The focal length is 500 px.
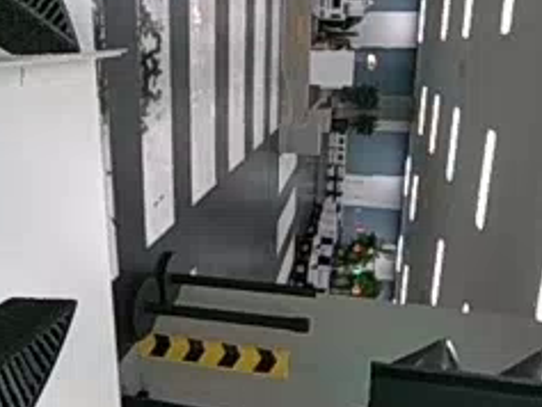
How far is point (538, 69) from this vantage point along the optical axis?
468.5 cm

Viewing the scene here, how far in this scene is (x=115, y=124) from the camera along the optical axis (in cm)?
218.5

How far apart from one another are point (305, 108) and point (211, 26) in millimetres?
4539

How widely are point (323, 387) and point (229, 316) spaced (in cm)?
58.7

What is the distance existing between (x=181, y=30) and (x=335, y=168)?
1109.1cm

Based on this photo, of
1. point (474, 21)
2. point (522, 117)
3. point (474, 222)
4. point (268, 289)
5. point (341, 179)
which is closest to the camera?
point (268, 289)

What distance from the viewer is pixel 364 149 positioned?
44.152 feet

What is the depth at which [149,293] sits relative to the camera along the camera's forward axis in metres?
2.629

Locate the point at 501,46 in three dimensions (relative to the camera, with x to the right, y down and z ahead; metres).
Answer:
(2.758, -1.883, 5.919)

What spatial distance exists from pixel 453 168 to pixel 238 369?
662.3 cm

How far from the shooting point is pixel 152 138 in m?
2.587

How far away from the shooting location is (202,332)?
2821 mm

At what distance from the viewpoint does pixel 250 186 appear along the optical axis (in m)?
5.150

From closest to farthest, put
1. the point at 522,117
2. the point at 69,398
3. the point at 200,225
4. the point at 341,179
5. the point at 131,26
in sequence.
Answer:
1. the point at 69,398
2. the point at 131,26
3. the point at 200,225
4. the point at 522,117
5. the point at 341,179

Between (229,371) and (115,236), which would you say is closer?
(115,236)

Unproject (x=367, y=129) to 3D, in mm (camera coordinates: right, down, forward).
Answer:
(2554, -2008, 13300)

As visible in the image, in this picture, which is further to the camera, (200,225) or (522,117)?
(522,117)

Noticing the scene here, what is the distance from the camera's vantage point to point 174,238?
306.6 cm

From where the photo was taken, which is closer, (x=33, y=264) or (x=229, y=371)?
(x=33, y=264)

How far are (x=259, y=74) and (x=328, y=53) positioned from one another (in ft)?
12.217

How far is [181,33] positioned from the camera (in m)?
2.860

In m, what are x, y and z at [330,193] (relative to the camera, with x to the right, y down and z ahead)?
(1.638, -0.307, 13.919)

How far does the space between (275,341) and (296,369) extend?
25.6cm
